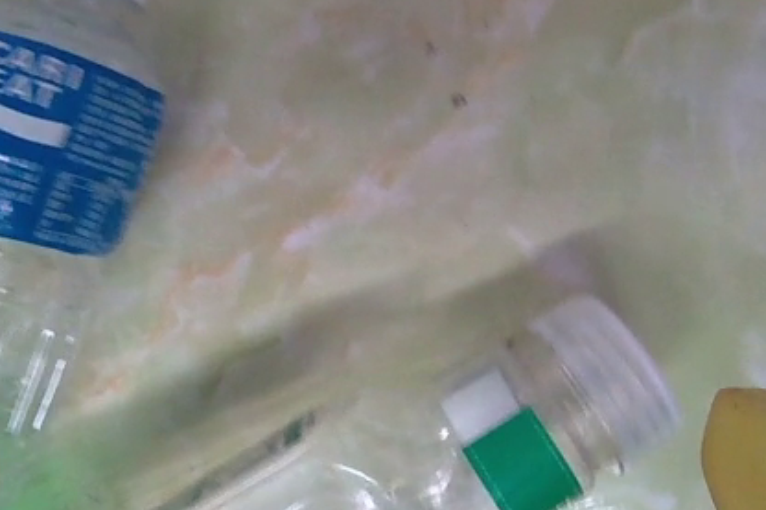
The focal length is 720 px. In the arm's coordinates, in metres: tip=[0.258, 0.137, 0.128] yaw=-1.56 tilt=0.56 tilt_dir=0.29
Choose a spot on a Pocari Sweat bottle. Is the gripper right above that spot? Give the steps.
Pocari Sweat bottle: pixel (17, 155)
Where the gripper would land: (412, 320)
Offset right in the image ≈ -0.086 m
Offset up in the image ≈ 0.045 m
Image right, in the arm's axes = (cos(yaw), sin(yaw)) = (cos(-1.56), sin(-1.56)) = (0.011, -1.000)
Image up, in the arm's axes = (-sin(yaw), cos(yaw)) = (1.000, 0.011)
Move = offset right × image right + offset up × image up = -0.086 × (0.011, -1.000) + 0.045 × (1.000, 0.011) = (0.044, 0.086) m
New position = tip + move = (0.258, 0.137) + (0.044, 0.086) = (0.302, 0.223) m
Distance to move = √(0.044² + 0.086²) = 0.097 m
Lined up (within 0.02 m)? 0.097 ≥ 0.02, so no
